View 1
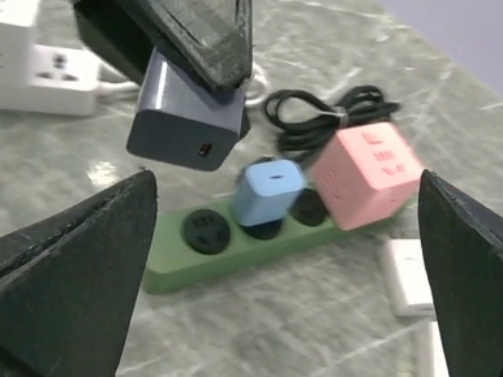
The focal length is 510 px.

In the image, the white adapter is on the right.
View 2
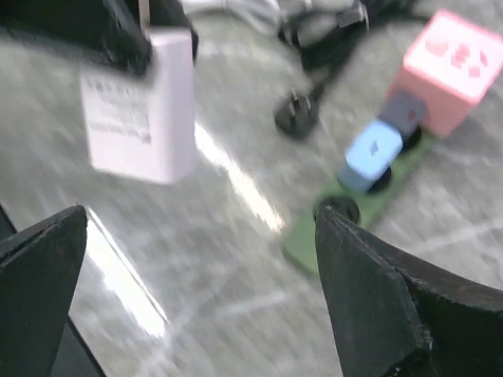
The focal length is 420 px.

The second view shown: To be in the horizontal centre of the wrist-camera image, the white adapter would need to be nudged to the right.
